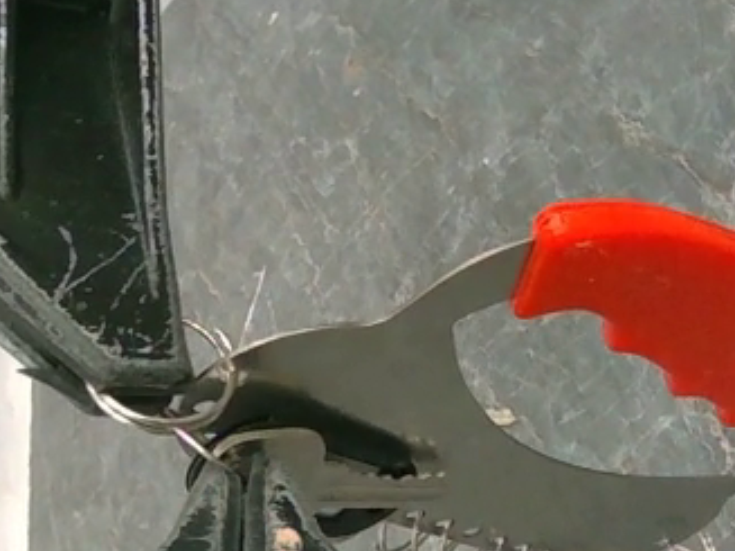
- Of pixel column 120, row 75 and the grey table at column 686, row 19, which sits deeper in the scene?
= grey table at column 686, row 19
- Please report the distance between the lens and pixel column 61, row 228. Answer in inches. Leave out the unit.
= 5.4
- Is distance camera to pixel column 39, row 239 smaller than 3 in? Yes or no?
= No.
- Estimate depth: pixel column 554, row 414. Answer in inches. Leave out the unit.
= 16.6
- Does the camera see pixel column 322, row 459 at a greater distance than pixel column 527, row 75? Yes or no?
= No.
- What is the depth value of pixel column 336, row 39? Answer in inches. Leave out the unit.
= 25.3
